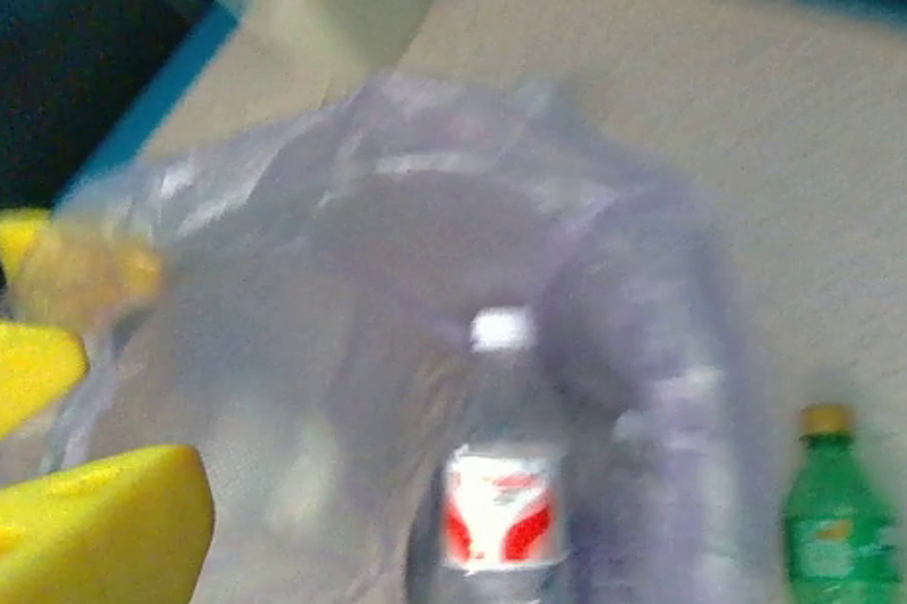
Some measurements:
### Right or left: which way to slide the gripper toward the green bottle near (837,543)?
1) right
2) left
1

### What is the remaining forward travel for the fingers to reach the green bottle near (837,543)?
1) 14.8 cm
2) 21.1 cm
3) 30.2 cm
2

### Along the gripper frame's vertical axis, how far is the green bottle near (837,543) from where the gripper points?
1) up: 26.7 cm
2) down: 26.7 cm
2

